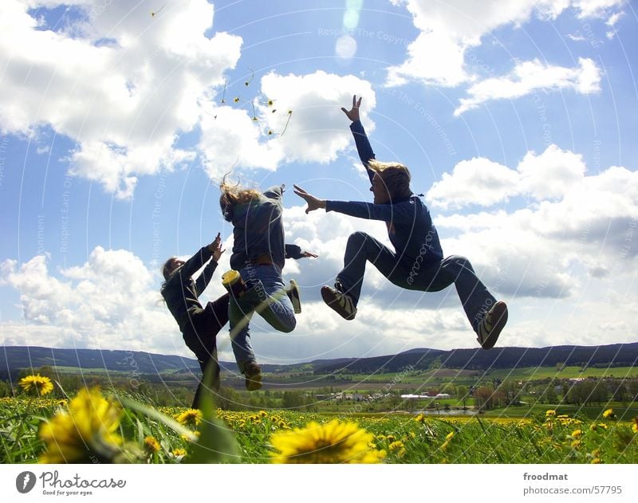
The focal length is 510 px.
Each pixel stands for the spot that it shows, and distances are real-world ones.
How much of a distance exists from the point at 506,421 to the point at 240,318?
6.48 feet

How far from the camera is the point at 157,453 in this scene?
74.7 inches

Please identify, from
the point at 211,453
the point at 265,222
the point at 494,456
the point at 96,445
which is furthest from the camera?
the point at 265,222

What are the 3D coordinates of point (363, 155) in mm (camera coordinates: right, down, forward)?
(378, -817, 4324)

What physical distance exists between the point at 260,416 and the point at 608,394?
90.3 inches

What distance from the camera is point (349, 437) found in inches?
56.4

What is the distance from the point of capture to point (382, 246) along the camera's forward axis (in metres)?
4.16

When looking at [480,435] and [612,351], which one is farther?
[612,351]

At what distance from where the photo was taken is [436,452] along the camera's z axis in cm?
247

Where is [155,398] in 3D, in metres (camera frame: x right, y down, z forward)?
(-1.09, 0.99, 3.39)

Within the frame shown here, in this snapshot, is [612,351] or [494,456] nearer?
[494,456]

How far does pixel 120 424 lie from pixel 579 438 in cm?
246

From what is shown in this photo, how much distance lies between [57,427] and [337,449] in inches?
29.4

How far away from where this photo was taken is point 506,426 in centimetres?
327

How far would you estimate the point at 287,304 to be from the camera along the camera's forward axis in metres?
3.79

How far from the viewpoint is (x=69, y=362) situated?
267cm

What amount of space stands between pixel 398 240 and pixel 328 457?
283 centimetres

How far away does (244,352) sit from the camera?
3.56 meters

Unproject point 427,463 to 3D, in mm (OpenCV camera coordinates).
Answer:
(510, 1002, 2393)

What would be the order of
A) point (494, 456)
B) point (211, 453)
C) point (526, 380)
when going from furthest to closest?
1. point (526, 380)
2. point (494, 456)
3. point (211, 453)

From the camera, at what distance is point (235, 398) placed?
3.65 m

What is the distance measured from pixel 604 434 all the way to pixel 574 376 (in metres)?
0.39

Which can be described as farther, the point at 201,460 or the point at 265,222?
the point at 265,222
